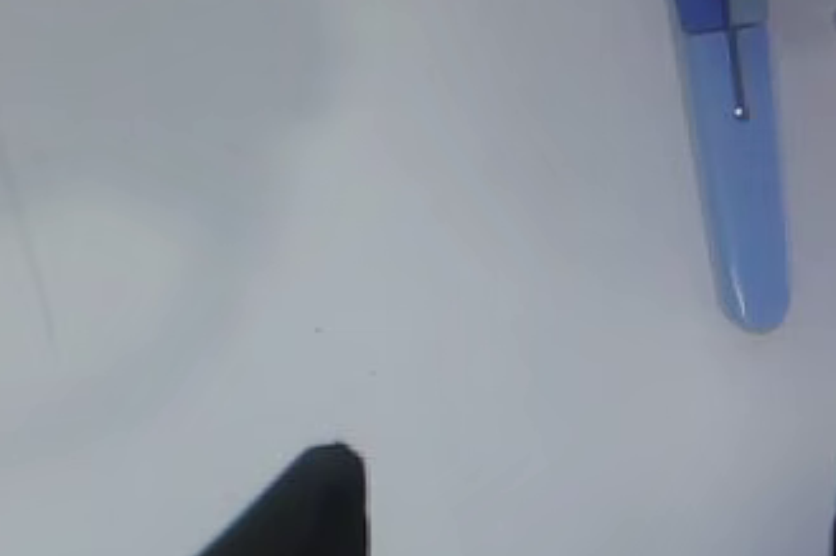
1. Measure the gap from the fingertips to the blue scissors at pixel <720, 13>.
0.166 metres
